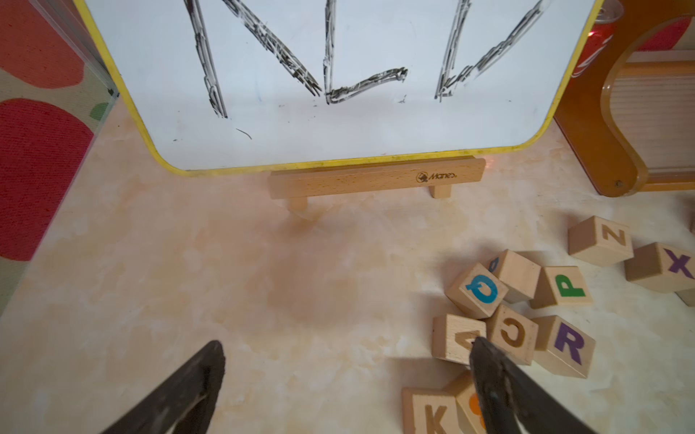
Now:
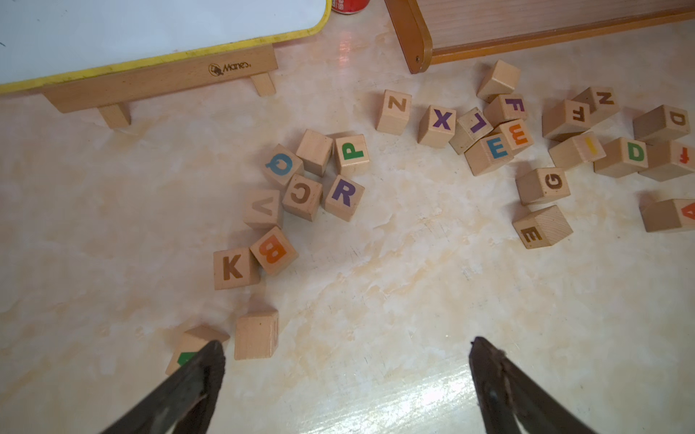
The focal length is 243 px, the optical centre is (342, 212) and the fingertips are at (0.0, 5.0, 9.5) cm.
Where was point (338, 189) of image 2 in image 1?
[560, 336]
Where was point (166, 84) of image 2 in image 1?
[372, 185]
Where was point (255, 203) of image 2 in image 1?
[457, 335]
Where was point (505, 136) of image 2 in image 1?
out of view
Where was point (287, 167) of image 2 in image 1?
[492, 294]
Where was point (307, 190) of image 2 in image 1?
[521, 329]
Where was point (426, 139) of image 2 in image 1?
[646, 280]
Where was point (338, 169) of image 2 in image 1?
[541, 301]
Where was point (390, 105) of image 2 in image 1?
[605, 236]
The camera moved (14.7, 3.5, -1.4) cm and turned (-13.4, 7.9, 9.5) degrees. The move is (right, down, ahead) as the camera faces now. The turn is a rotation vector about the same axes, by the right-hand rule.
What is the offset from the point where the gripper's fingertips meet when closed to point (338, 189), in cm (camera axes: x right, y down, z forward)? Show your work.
Match in image 1: (560, 336)
Lens distortion: small
Corrected for the turn = (560, 336) rotated by (13.4, -7.9, -9.5) degrees = (505, 235)
Disparity in x = 505 − 338 = 167 px
Pixels from centre = 505 − 342 = 163 px
Depth = (focal length × move right − pixels from centre × move ahead) / disparity = (243 × 14.7 − 163 × (-1.4)) / 167 = (3572.1 − (-228.2)) / 167 = 3800.3 / 167 = 22.8 cm
Right of the camera ≈ -0.4 cm
Down from the camera ≈ -2.0 cm
Offset = (right, down, depth) − fingertips = (-0.4, -2.0, 22.8) − (0.0, 5.0, 9.5) = (-0.4, -7.0, 13.3) cm
Between the fingers? no
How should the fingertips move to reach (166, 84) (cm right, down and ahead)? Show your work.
Match in image 1: (372, 185)
Lens distortion: small
Corrected for the turn = (372, 185) rotated by (13.4, -7.9, -9.5) degrees = (329, 123)
Disparity in x = 329 − 166 = 163 px
Pixels from centre = 329 − 342 = -13 px
Depth = (focal length × move right − pixels from centre × move ahead) / disparity = (243 × 14.7 − (-13) × (-1.4)) / 163 = (3572.1 − 18.2) / 163 = 3553.9 / 163 = 21.8 cm
Right of the camera ≈ -15.8 cm
Down from the camera ≈ -10.8 cm
Offset = (right, down, depth) − fingertips = (-15.8, -10.8, 21.8) − (0.0, 5.0, 9.5) = (-15.8, -15.8, 12.3) cm
Between the fingers? no
